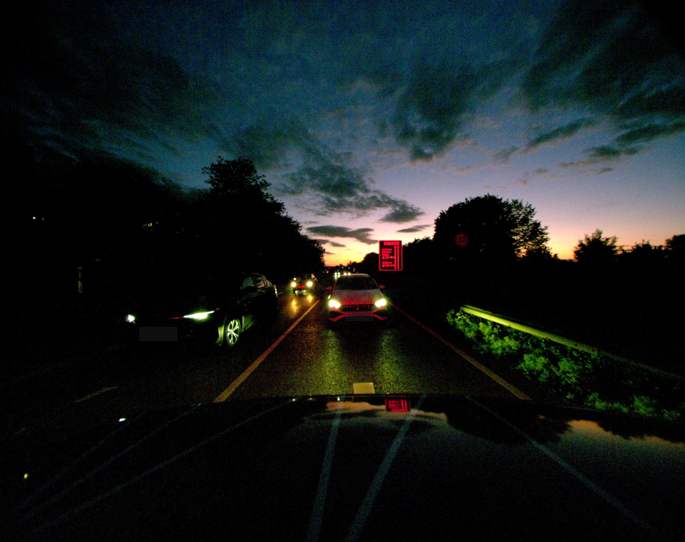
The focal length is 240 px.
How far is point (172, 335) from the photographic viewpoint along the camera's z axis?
417 cm

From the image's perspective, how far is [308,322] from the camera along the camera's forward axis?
805cm

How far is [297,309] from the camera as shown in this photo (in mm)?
11097

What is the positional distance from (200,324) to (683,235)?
96091 mm

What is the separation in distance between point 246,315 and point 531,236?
1272 inches

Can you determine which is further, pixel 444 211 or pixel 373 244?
pixel 444 211

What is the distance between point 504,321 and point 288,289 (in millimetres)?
20770

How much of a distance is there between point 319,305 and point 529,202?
30.4 m

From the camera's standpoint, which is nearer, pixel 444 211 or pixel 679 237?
pixel 444 211

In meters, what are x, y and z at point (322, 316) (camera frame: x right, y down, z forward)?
(-0.83, 1.61, 9.10)

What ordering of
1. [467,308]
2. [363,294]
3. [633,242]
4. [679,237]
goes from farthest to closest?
1. [679,237]
2. [633,242]
3. [363,294]
4. [467,308]

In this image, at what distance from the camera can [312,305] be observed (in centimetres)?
1222

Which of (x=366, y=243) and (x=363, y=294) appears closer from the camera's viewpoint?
(x=363, y=294)

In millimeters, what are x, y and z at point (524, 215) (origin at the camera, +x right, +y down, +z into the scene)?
(22756, -7257, 30289)

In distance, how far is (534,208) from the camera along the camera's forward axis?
94.4 ft

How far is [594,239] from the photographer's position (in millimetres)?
28552

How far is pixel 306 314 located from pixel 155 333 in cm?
586

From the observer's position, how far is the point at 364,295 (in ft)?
25.0

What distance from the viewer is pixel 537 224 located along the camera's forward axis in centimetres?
2784

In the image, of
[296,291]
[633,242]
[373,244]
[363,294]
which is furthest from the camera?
[633,242]

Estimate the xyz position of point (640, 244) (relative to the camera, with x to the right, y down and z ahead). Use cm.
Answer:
(6020, -591, 4886)

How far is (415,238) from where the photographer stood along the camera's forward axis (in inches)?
2307

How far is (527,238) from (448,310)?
28040 mm
